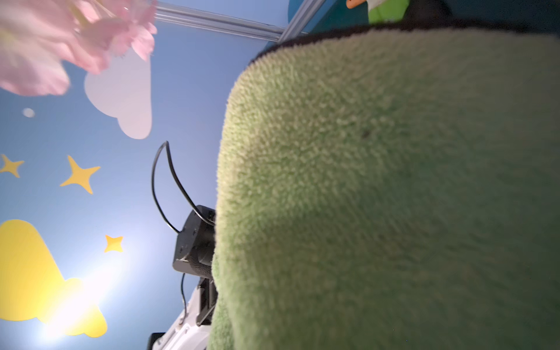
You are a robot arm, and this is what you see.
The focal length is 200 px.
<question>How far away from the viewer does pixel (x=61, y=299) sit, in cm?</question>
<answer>around 59.8 centimeters</answer>
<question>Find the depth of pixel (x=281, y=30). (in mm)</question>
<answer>around 705 millimeters</answer>
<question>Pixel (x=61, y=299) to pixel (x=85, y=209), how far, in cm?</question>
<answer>around 27.0 centimeters</answer>
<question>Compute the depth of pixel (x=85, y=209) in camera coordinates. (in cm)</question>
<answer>around 59.1 centimeters</answer>
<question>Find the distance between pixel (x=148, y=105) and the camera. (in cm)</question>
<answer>around 61.9 centimeters</answer>
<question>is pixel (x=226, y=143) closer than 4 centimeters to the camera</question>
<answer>no</answer>
